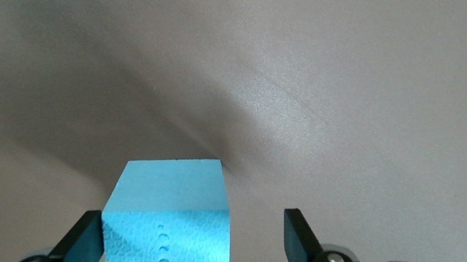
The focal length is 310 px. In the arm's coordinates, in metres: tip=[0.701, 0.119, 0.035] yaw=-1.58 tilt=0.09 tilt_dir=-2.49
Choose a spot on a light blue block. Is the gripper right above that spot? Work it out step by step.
Light blue block: at (169, 226)
Spot straight below the gripper: (193, 213)
Offset right in the image ~ -0.011 m
Offset up in the image ~ 0.010 m (measured in the arm's xy plane; from this camera angle, the point appears below the landing spot)
Image right, in the arm's axes = (cos(yaw), sin(yaw)) = (cos(-1.58), sin(-1.58)) = (-0.009, -1.000)
Image up, in the arm's axes = (-sin(yaw), cos(yaw)) = (1.000, -0.009)
Move = offset right * image right + offset up * image up = -0.011 * (-0.009, -1.000) + 0.010 * (1.000, -0.009) = (0.010, 0.011) m
New position = tip + move = (0.701, 0.119) + (0.010, 0.011) = (0.711, 0.130) m
Distance to move = sqrt(0.010**2 + 0.011**2) = 0.015 m
Lined up (within 0.02 m)? 0.015 < 0.02, so yes
